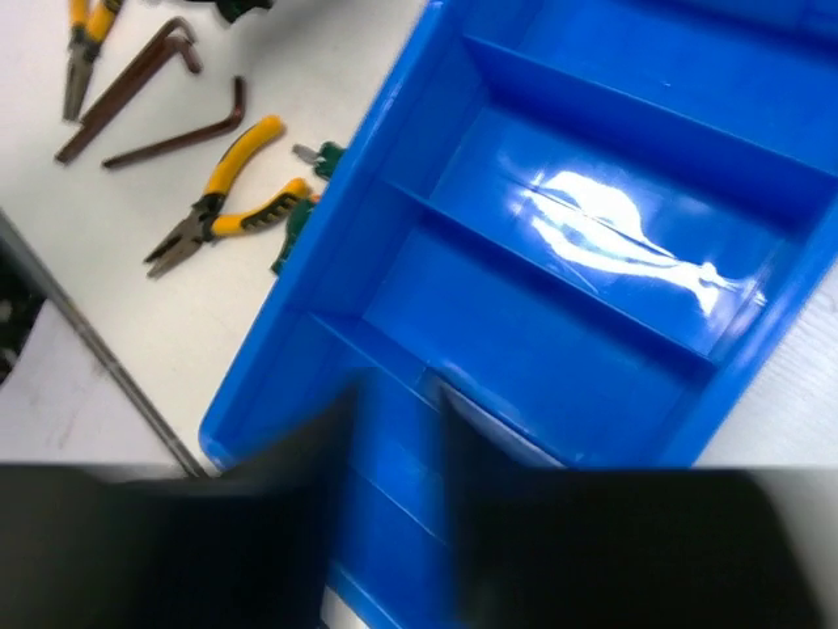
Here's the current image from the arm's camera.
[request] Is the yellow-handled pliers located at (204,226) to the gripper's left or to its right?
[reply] Left
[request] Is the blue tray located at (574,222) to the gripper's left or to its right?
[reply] Right
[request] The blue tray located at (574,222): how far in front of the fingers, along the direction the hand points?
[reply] About 5.6 inches
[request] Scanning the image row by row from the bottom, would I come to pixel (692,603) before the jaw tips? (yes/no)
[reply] Yes
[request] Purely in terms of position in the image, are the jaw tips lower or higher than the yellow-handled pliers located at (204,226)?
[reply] Lower
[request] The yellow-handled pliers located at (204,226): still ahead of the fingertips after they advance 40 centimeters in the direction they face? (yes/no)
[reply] No
